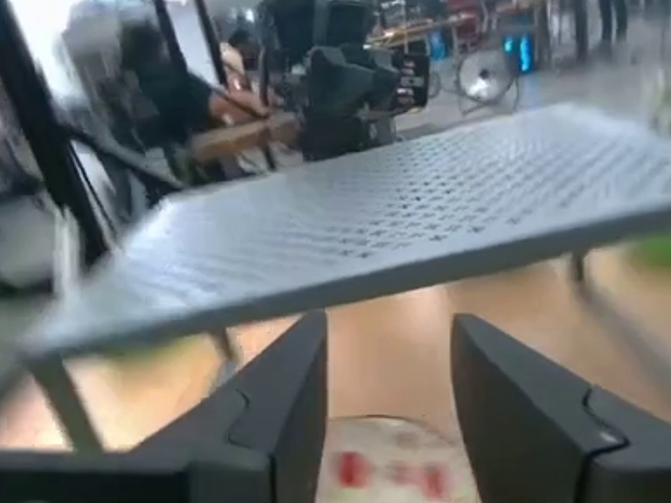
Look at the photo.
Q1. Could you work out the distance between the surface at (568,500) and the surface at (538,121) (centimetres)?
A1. Approx. 37.2 cm.

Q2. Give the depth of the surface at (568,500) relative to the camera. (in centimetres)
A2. Approx. 6.6 cm.

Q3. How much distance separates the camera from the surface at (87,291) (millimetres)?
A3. Approx. 288 mm.

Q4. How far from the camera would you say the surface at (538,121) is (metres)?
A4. Approx. 0.397 m.

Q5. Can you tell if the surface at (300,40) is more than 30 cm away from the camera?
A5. Yes.

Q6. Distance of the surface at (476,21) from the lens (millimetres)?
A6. Approx. 3329 mm.

